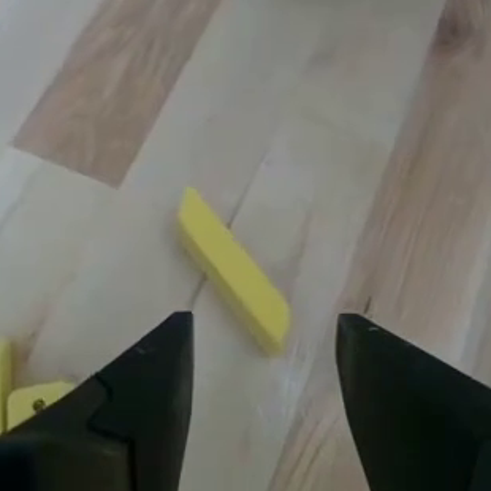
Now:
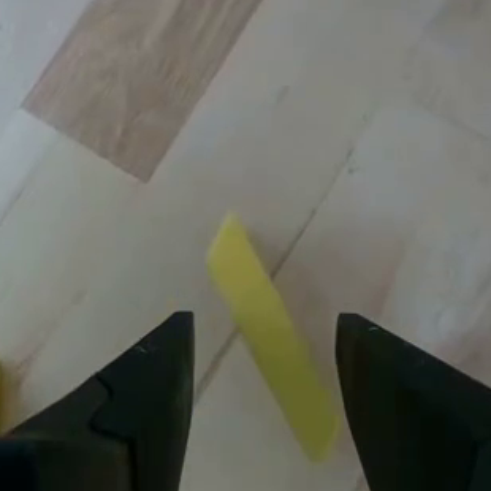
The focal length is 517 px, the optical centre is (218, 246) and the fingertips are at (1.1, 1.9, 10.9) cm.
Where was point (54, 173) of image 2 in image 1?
[42, 189]
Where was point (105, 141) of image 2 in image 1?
[81, 163]
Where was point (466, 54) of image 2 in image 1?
[327, 85]
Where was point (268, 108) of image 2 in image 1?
[202, 129]
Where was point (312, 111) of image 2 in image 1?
[233, 128]
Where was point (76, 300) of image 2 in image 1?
[70, 280]
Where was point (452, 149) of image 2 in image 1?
[329, 145]
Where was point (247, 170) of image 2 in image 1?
[193, 170]
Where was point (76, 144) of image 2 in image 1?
[59, 167]
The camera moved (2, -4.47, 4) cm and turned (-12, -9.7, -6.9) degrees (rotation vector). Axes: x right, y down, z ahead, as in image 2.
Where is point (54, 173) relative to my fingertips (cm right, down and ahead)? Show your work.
Match in image 1: (42, 189)
Lens distortion: small
Without the rotation = (42, 189) rotated by (12, 9.7, 6.9) degrees = (144, 64)
Disparity in y = 64 - 173 = -109 px
Pixels from centre = 64 - 246 = -182 px
Depth = (focal length · move down - pixels from centre · move ahead) / disparity = (517 · (-4.47) - (-182) · 4) / (-109) = (-2310.99 - (-728)) / (-109) = -1582.99 / (-109) = 14.5 cm
Right of the camera = (x - centre x) · depth / focal length = (54 - 218) · 14.5 / 517 = -4.6 cm
Down from the camera = (y - centre y) · depth / focal length = (173 - 246) · 14.5 / 517 = -2.0 cm
From the fingertips = (right, down, depth) - fingertips = (-4.6, -2.0, 14.5) - (1.1, 1.9, 10.9) = (-5.7, -3.9, 3.6) cm
Between the fingers? no
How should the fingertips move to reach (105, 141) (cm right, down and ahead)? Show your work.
Match in image 1: (81, 163)
Lens distortion: small
Without the rotation = (81, 163) rotated by (12, 9.7, 6.9) degrees = (184, 39)
Disparity in y = 39 - 141 = -102 px
Pixels from centre = 39 - 246 = -207 px
Depth = (focal length · move down - pixels from centre · move ahead) / disparity = (517 · (-4.47) - (-207) · 4) / (-102) = (-2310.99 - (-828)) / (-102) = -1482.99 / (-102) = 14.5 cm
Right of the camera = (x - centre x) · depth / focal length = (105 - 218) · 14.5 / 517 = -3.2 cm
Down from the camera = (y - centre y) · depth / focal length = (141 - 246) · 14.5 / 517 = -2.9 cm
From the fingertips = (right, down, depth) - fingertips = (-3.2, -2.9, 14.5) - (1.1, 1.9, 10.9) = (-4.3, -4.8, 3.6) cm
Between the fingers? no
